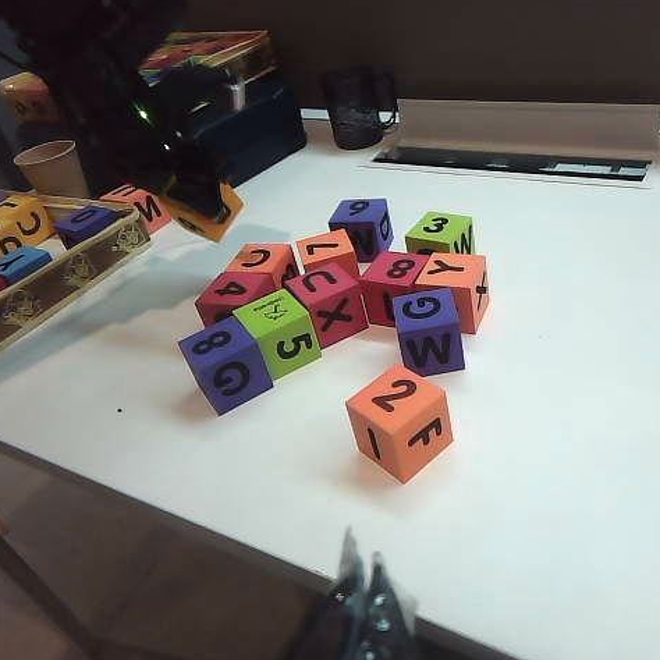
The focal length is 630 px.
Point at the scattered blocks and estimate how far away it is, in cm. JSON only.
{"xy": [340, 295], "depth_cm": 55.3}
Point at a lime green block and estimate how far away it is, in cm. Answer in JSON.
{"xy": [440, 234], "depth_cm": 60.5}
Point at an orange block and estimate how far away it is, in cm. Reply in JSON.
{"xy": [400, 422], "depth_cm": 41.5}
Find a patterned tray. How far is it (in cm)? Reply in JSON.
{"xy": [55, 280], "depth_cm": 68.0}
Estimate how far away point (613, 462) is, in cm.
42.9
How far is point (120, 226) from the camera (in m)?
0.737
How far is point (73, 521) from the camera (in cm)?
146.1
